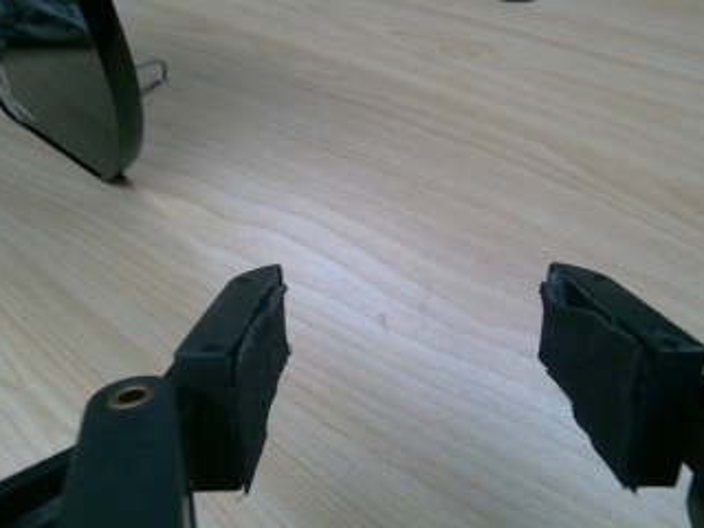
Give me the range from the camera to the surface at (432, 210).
Roughly 9.0 in

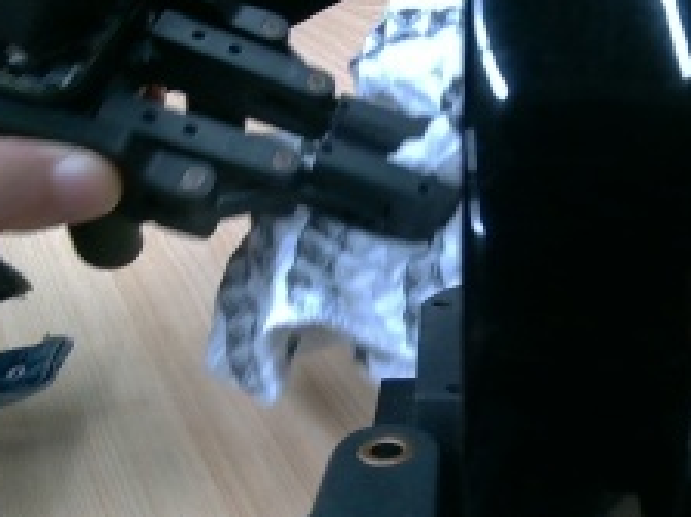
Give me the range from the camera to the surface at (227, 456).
Roughly 11.0 in

